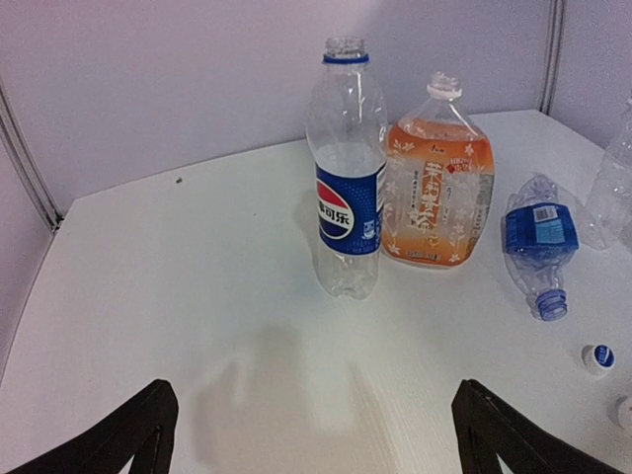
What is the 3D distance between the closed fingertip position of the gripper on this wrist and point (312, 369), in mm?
190

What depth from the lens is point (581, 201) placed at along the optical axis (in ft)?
1.335

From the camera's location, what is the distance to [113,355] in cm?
28.8

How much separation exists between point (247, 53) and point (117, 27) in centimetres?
22.4

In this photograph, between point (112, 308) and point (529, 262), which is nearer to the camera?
point (529, 262)

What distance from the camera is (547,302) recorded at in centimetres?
26.4

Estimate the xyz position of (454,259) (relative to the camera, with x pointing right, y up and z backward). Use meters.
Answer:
(0.145, -0.029, -0.324)

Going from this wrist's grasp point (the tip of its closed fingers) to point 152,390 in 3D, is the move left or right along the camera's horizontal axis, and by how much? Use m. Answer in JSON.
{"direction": "left", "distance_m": 0.046}

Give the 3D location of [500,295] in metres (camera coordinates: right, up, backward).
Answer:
(0.192, -0.066, -0.306)

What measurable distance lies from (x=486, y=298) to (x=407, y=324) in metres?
0.090

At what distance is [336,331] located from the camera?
30.0 centimetres

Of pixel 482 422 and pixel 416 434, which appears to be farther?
pixel 416 434

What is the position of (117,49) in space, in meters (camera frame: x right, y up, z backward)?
(-0.315, 0.291, -0.422)

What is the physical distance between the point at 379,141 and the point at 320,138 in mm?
43

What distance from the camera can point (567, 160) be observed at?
50.2 centimetres

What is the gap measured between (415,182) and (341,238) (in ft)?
0.305

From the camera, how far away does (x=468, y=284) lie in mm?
322

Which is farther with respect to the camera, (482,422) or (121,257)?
(121,257)

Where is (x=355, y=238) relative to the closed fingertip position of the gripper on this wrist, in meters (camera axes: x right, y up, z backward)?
(0.033, 0.047, -0.175)

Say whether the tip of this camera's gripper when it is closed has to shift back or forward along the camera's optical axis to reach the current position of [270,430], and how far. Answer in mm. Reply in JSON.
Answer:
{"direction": "forward", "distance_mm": 138}

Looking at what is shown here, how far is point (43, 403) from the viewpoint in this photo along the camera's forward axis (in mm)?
239

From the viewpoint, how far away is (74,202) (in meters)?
0.542

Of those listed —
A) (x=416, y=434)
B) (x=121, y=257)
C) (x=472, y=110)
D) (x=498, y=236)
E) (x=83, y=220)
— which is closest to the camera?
(x=416, y=434)

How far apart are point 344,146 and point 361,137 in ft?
0.045

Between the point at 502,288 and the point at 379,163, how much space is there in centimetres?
19.9

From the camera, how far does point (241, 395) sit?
10.08 inches

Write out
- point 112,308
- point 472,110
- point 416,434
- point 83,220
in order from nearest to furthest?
point 416,434 < point 112,308 < point 83,220 < point 472,110
